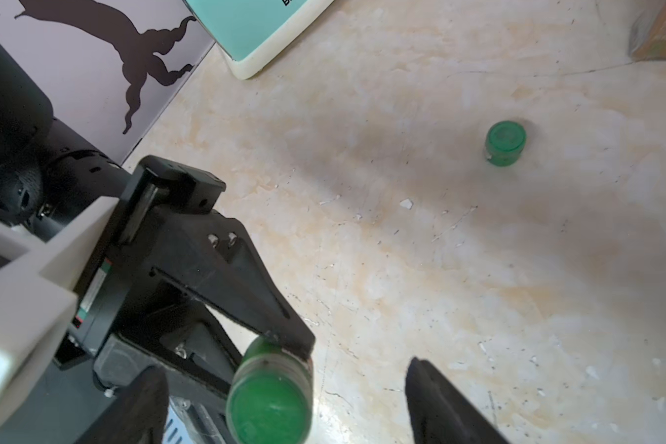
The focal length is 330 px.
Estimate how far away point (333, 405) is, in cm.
34.3
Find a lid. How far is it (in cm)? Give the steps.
Position in the image: (268, 406)
Edge pixels: (236, 439), (302, 391)
Size in pixels = √((302 - 236)² + (439 - 391)²) = 82 px
True size ≈ 2.9 cm
Depth = focal length · true size / size in pixels = 330 · 2.9 / 82 = 11.7 cm
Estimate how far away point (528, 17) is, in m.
0.39
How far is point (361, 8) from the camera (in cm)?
49.6
